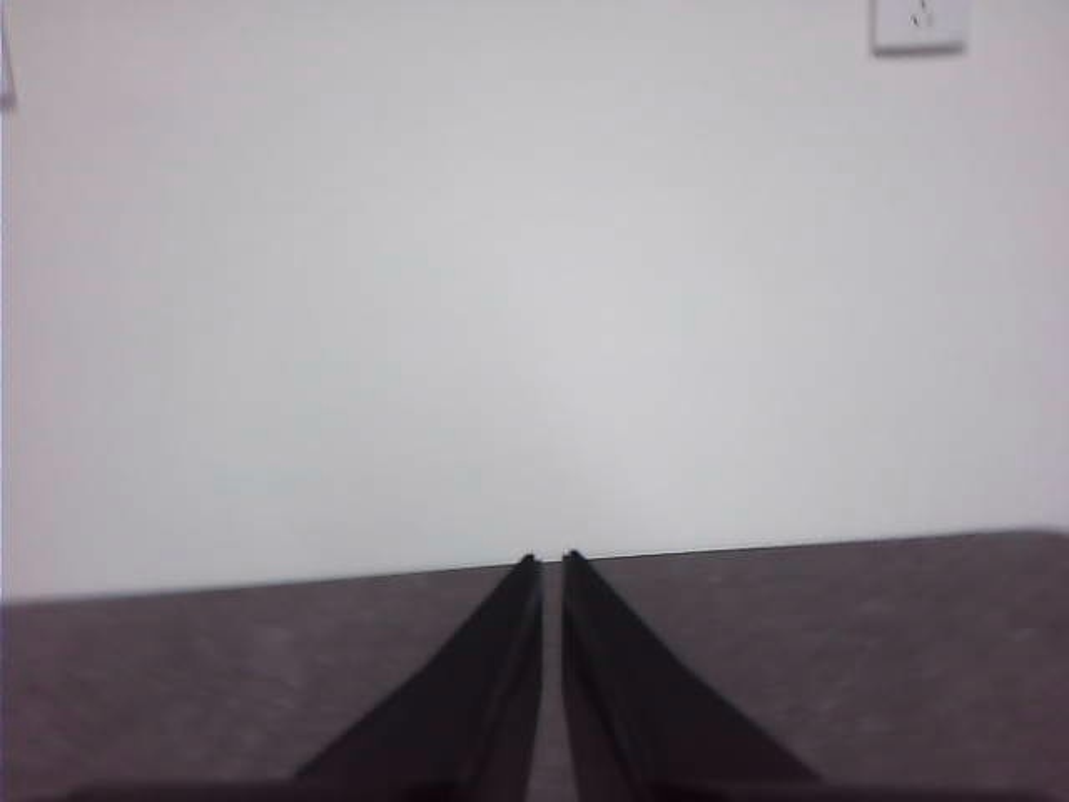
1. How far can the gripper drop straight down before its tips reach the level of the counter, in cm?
23.2 cm
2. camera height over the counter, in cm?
28.0 cm
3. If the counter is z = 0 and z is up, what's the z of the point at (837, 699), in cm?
0.0 cm
